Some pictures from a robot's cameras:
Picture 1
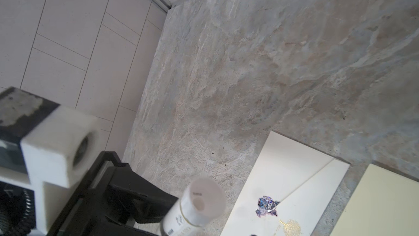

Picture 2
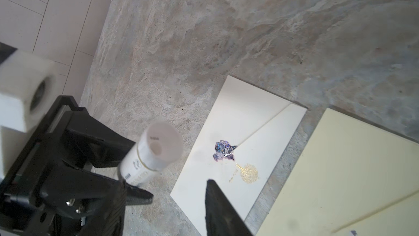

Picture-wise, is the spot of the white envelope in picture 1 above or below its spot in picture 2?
below
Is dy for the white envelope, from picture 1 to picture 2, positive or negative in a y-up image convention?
positive
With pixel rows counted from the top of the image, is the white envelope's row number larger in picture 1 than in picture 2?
yes
